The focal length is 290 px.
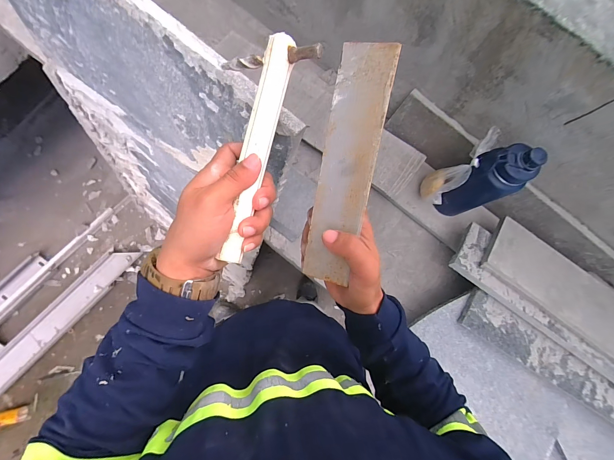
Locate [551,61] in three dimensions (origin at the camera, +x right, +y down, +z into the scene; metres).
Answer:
(0.349, -0.241, 0.409)

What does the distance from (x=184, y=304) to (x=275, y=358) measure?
0.481ft

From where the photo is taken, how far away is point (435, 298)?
27.75 inches

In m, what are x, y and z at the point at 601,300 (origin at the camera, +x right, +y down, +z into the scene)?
(0.590, 0.142, 0.576)

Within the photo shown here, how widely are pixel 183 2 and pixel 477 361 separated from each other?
1129 mm

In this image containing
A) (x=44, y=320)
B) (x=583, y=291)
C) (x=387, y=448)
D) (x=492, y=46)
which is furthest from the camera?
(x=44, y=320)

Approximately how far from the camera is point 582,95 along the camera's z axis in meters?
0.417

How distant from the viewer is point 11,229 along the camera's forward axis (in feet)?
4.255

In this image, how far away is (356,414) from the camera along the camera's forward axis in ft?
0.791

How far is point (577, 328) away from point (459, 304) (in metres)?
0.222

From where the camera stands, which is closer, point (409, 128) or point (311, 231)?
point (311, 231)

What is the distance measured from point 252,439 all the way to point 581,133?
2.046 feet

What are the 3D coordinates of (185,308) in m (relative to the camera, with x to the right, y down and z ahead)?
(-0.106, 0.068, 0.249)

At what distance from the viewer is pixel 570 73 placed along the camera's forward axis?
1.319 ft

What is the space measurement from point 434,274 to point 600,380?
14.06 inches

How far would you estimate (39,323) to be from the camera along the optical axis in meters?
1.232

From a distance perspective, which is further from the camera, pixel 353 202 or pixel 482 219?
pixel 482 219

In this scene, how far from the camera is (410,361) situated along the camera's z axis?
0.323 meters

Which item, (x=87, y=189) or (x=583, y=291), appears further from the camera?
(x=87, y=189)

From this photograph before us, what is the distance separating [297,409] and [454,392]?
0.723 ft

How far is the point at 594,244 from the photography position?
1.965 feet

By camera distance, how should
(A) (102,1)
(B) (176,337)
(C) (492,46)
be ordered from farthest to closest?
(C) (492,46)
(A) (102,1)
(B) (176,337)

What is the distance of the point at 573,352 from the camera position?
576 millimetres
